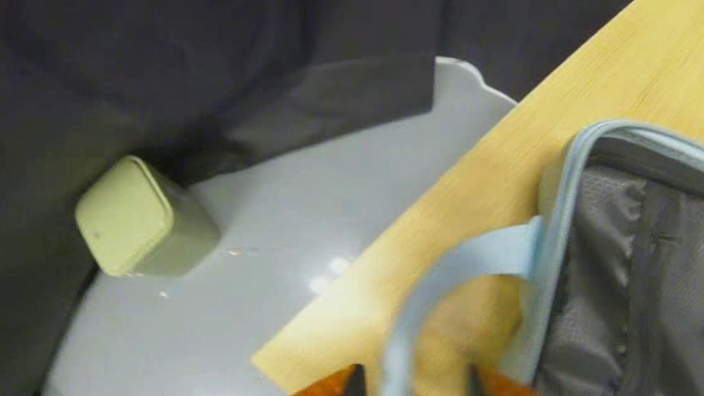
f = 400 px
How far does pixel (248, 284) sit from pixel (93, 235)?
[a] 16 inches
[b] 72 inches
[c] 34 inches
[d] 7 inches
a
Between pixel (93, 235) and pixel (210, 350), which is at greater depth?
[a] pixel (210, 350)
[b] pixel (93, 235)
a
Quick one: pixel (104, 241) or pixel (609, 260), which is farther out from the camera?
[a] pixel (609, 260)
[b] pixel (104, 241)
b
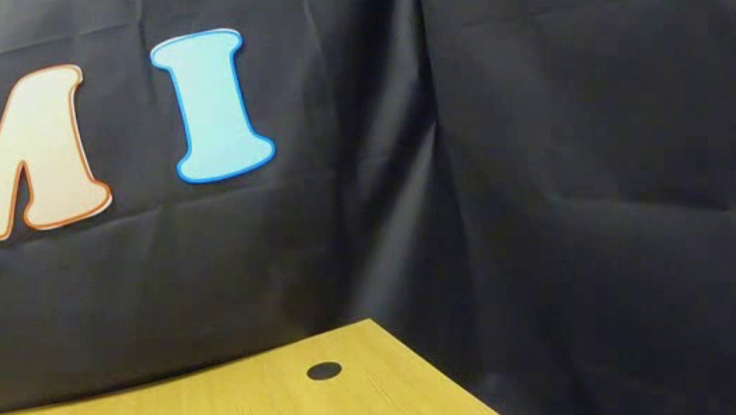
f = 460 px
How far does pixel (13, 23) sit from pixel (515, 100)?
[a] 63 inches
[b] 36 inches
b
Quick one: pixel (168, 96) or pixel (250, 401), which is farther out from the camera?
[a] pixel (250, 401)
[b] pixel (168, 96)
b
